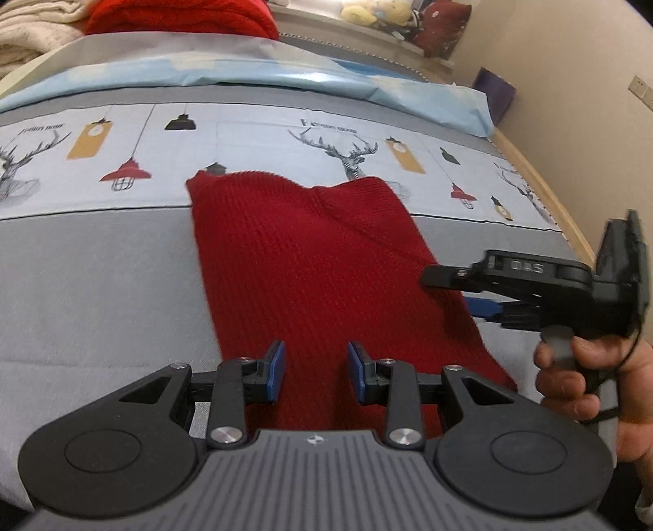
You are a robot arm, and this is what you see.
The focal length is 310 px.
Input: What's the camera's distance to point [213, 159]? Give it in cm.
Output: 41.2 centimeters
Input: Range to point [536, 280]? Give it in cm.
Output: 16.4 centimeters
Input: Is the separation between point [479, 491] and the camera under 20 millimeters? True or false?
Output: false
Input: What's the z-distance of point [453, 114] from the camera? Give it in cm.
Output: 82.5 centimeters
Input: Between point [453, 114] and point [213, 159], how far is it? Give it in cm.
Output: 80.6 centimeters
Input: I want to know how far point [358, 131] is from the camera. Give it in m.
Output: 0.590 meters
